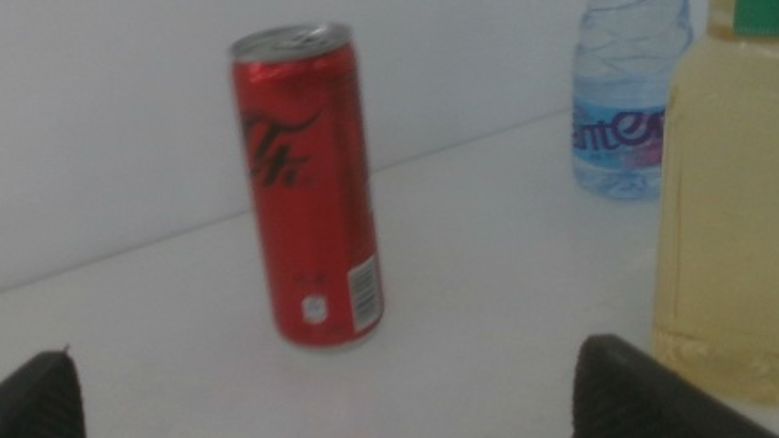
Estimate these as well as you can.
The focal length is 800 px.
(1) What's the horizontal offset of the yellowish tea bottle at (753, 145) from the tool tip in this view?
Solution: 5.9 in right to line up with the yellowish tea bottle at (753, 145).
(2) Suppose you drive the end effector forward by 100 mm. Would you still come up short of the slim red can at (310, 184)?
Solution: yes
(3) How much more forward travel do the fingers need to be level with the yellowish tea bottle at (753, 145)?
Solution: 6.4 in ahead.
